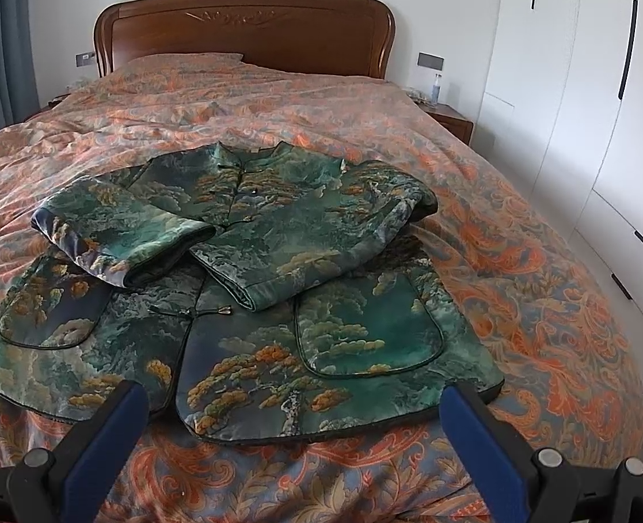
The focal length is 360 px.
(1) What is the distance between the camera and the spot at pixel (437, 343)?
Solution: around 326mm
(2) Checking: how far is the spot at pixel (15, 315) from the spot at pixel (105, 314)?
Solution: around 124mm
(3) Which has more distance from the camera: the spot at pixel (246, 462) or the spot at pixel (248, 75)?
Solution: the spot at pixel (248, 75)
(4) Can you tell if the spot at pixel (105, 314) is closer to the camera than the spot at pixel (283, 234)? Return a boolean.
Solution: true
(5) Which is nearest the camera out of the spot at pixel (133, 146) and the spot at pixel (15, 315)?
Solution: the spot at pixel (15, 315)
